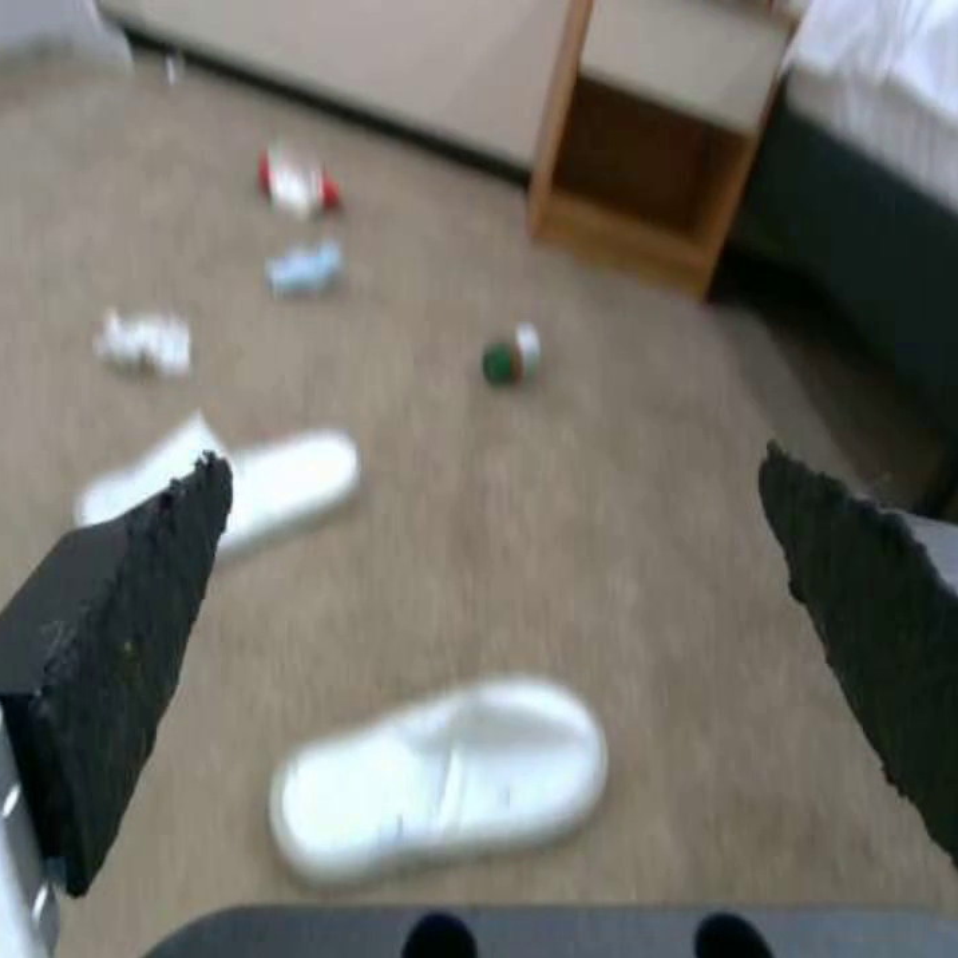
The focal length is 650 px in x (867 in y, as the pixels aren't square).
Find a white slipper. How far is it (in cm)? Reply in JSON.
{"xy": [493, 764], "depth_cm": 49.0}
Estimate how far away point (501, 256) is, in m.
1.30
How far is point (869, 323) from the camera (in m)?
0.94
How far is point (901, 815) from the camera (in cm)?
59.5
